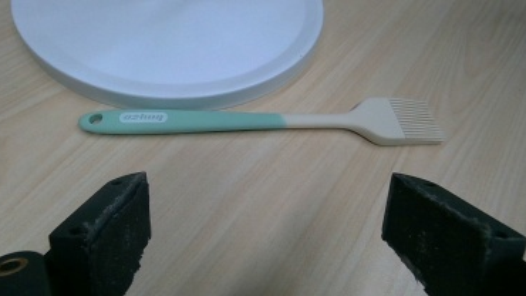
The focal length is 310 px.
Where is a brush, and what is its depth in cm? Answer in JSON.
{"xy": [259, 121], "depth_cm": 17.1}
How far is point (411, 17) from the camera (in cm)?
24.7
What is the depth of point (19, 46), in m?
0.189
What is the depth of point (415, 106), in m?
0.189
